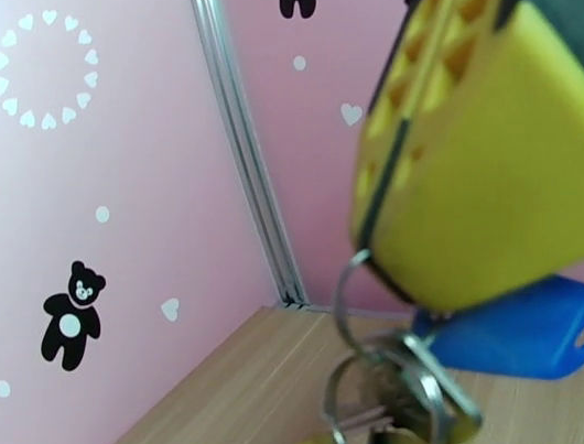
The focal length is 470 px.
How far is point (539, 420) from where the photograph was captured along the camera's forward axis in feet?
1.302

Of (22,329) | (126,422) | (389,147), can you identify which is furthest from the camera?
(126,422)

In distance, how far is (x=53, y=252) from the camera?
554 mm

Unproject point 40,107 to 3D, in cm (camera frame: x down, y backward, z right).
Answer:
(-15.2, -53.9, -35.0)

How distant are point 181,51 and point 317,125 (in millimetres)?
269

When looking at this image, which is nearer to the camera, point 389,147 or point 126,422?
point 389,147

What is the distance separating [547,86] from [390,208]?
2.6 centimetres

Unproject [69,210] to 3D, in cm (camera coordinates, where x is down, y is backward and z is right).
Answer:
(-1.5, -57.6, -30.8)

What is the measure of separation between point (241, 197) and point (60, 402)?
47.4 centimetres

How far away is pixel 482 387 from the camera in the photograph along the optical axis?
1.567ft

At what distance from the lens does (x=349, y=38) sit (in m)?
0.628

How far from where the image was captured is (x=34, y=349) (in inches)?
20.26

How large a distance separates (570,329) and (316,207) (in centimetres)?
71.7

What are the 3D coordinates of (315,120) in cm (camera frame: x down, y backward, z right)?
(-15.9, -71.9, 3.6)

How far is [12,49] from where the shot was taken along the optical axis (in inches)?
19.58

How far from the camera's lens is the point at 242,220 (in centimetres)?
82.3

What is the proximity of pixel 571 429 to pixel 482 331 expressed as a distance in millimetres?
434

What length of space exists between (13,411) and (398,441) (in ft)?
1.947

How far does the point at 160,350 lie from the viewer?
0.672 meters

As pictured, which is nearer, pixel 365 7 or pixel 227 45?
pixel 365 7

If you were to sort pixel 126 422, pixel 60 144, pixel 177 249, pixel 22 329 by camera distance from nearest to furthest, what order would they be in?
pixel 22 329, pixel 60 144, pixel 126 422, pixel 177 249

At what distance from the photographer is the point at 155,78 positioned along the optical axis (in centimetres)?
69.0

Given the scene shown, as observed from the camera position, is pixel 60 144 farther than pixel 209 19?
No
